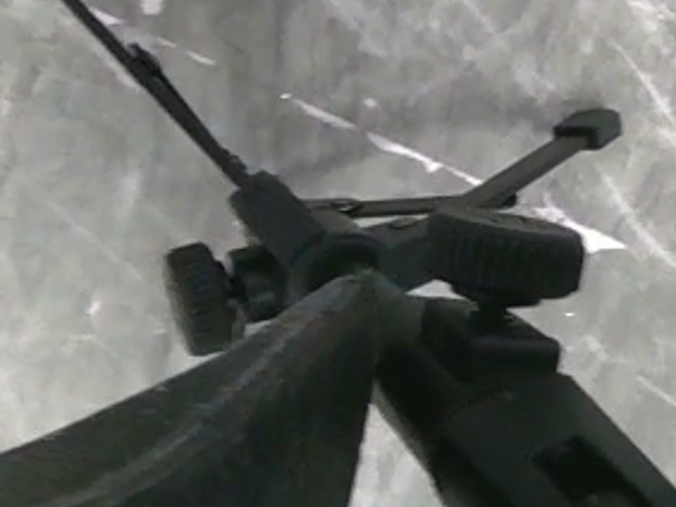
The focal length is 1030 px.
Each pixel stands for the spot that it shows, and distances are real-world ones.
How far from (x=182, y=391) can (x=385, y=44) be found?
196mm

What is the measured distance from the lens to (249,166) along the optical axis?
0.287 meters

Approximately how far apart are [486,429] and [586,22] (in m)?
0.197

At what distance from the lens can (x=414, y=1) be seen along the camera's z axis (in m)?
0.287

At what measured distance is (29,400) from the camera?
11.33 inches

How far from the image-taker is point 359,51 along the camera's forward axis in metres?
0.287

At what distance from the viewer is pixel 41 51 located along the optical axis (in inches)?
10.75

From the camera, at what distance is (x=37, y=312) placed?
0.284 meters

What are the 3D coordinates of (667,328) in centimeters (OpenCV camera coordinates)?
(10.6, 2.5, 32.2)

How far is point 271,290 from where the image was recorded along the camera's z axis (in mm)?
202

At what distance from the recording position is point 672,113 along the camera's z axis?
310 mm

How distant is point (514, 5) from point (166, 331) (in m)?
0.130

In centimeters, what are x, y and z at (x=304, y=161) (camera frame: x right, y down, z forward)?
(-0.8, -2.5, 29.0)

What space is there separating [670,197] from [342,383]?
21.0cm

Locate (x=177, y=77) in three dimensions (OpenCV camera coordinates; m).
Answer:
(-0.039, -0.045, 0.280)

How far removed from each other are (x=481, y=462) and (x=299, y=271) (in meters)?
0.074

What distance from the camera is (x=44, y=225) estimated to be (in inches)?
11.04

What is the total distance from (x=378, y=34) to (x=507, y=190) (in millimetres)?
56
